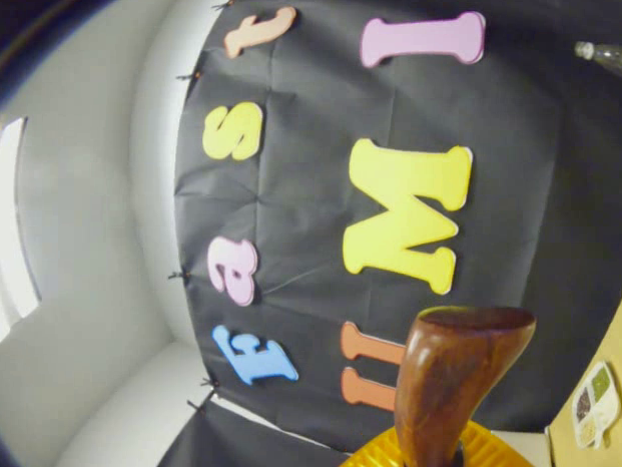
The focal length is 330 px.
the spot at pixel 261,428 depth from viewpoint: 1187 mm
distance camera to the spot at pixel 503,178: 566 mm
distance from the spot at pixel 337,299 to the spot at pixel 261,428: 849 mm
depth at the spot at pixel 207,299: 1270 mm
